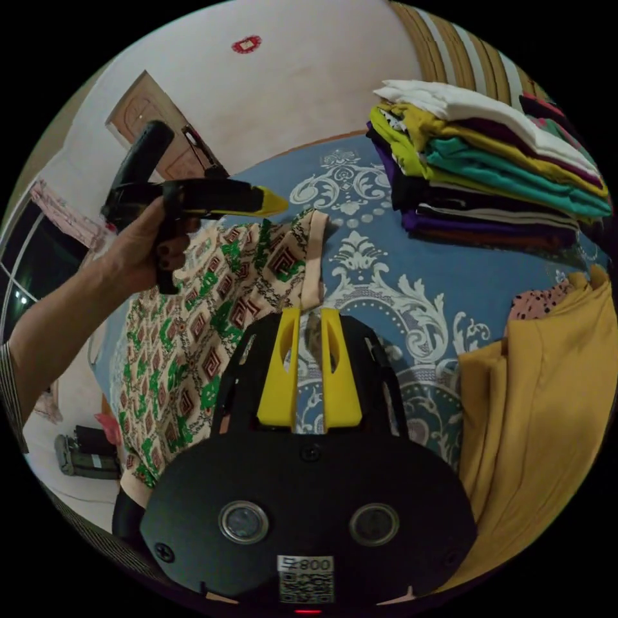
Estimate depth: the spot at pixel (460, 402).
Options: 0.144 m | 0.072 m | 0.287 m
0.144 m
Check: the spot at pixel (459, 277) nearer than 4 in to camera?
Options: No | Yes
No
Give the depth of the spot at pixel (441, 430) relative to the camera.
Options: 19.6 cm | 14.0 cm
14.0 cm
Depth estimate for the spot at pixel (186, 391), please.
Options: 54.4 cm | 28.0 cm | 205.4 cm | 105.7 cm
28.0 cm
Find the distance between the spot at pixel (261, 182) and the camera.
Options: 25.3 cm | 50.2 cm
50.2 cm
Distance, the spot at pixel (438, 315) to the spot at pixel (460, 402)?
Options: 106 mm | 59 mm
106 mm
